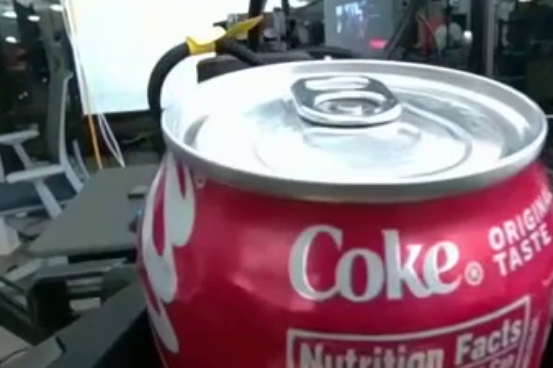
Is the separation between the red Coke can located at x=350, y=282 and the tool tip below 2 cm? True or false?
False.
